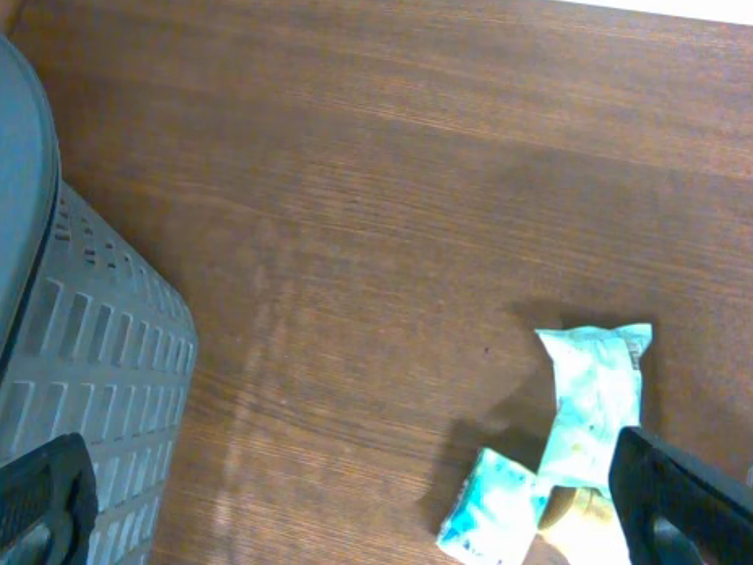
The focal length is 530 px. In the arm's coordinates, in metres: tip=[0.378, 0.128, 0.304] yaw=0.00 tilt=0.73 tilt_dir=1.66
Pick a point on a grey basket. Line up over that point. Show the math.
Grey basket: at (17, 330)
Spot straight below the gripper: (389, 431)
Error right in the picture ≈ -0.103 m
Error up in the picture ≈ 0.031 m
Picture right, in the arm's axes = (cos(yaw), sin(yaw)) = (cos(0.00), sin(0.00)) = (1.000, 0.000)
Picture up, in the arm's axes = (-sin(yaw), cos(yaw)) = (0.000, 1.000)
Move = error right × picture right + error up × picture up = -0.103 × (1.000, 0.000) + 0.031 × (0.000, 1.000) = (-0.103, 0.031) m
Target = tip + move = (0.378, 0.128) + (-0.103, 0.031) = (0.275, 0.159) m
Length of the move = √((-0.103)² + 0.031²) = 0.108 m
Lined up before the move (within 0.02 m)? 0.108 ≥ 0.02, so no
